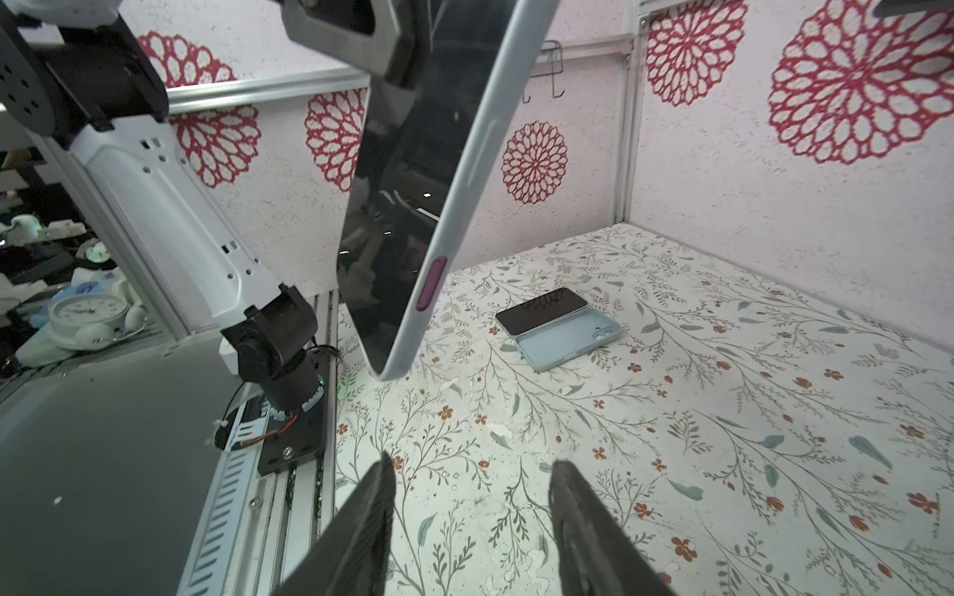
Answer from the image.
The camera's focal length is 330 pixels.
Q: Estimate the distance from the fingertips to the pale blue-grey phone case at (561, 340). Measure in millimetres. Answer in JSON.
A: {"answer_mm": 423}
